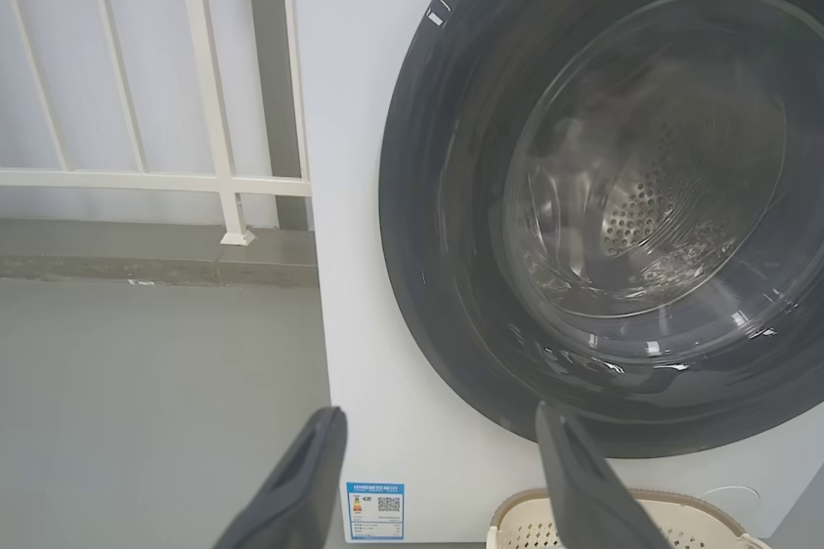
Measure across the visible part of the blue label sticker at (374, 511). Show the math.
Real span ≈ 6.2 cm
Endpoints: (348, 512), (402, 510)
Span in pixels = √((402 - 348)² + (512 - 510)²) = 54 px
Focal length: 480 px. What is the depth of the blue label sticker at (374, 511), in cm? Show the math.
Distance = focal length · real span / span in pixels = 480 · 6.2 / 54 = 55.1 cm
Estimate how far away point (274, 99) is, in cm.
94.5
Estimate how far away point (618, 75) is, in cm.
35.6
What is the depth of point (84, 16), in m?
0.838
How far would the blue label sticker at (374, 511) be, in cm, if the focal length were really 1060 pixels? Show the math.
Distance = focal length · real span / span in pixels = 1060 · 6.2 / 54 = 121.7 cm
